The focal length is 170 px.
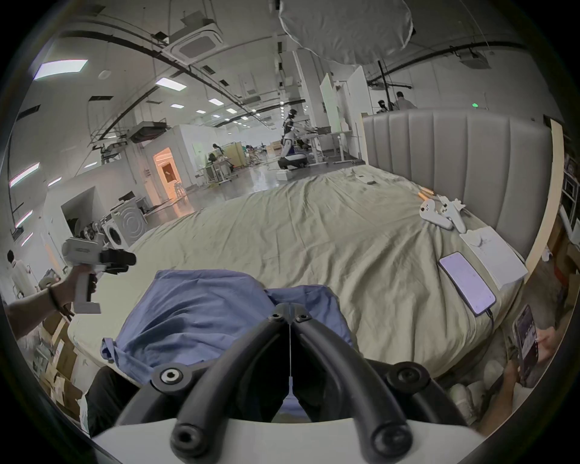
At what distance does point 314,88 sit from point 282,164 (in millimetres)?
3382

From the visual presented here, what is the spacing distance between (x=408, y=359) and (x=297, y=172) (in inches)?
149.91

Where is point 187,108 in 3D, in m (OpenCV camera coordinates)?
(-4.551, -5.455, 5.352)

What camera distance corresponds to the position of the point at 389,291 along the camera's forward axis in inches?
11.12

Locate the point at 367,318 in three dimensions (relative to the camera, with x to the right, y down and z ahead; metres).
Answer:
(0.133, 0.149, 0.253)

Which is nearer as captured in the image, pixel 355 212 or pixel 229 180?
pixel 355 212

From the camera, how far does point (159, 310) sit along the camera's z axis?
0.36 metres

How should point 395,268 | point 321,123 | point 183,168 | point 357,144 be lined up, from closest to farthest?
point 395,268
point 357,144
point 321,123
point 183,168

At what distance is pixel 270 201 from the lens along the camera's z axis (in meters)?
0.88

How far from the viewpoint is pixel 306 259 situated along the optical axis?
1.419 feet

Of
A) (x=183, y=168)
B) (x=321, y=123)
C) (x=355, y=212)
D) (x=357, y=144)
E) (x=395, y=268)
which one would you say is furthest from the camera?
(x=183, y=168)

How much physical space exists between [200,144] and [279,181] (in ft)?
18.27

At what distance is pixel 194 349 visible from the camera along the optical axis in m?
0.26

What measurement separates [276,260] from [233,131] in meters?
7.94

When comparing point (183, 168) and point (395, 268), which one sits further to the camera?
point (183, 168)

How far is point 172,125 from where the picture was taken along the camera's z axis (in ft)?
17.71

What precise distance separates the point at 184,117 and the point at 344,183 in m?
8.33

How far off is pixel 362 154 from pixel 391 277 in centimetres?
350.0

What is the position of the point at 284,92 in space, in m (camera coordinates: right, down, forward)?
(-0.267, -6.025, 5.822)

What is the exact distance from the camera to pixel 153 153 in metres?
5.46

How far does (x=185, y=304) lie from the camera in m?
0.37

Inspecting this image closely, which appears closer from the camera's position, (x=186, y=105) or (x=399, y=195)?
(x=399, y=195)

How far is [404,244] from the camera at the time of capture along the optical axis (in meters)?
0.37
